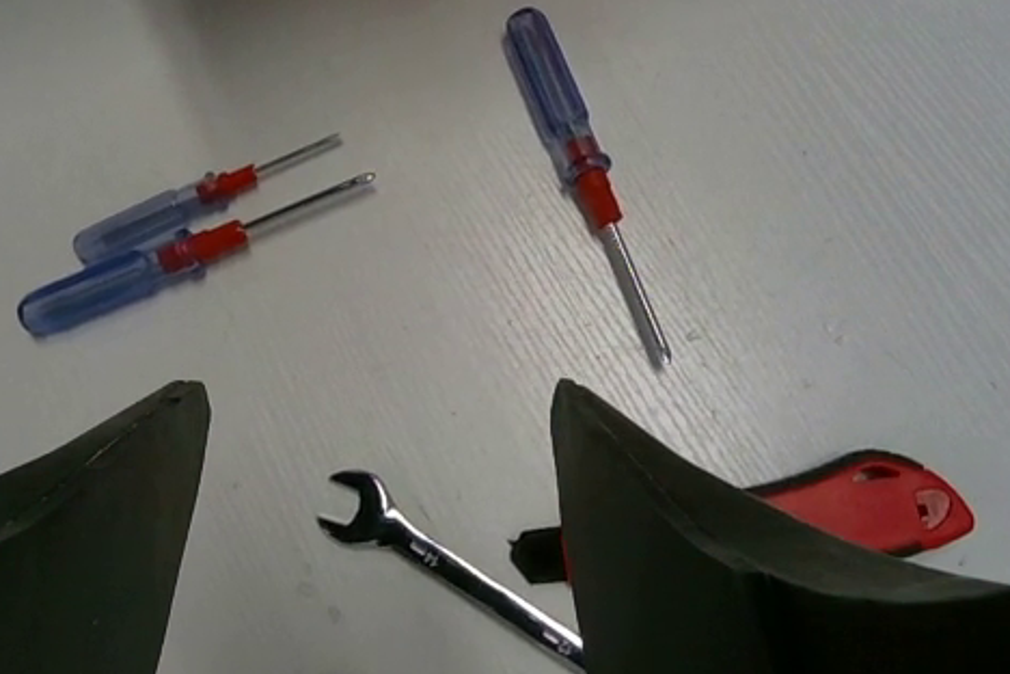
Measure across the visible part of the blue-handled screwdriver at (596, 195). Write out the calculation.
Real span ≈ 16.2 cm
Endpoints: (517, 14), (670, 362)
Span in pixels = √((670 - 517)² + (362 - 14)²) = 380 px
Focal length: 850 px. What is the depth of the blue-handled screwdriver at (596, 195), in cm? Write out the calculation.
Depth = focal length × real span / span in pixels = 850 × 16.2 / 380 = 36.2 cm
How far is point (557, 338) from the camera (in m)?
0.35
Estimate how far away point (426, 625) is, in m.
0.33
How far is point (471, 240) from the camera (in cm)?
36.0
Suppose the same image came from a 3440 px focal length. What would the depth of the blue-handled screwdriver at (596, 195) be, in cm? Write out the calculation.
Depth = focal length × real span / span in pixels = 3440 × 16.2 / 380 = 146.7 cm
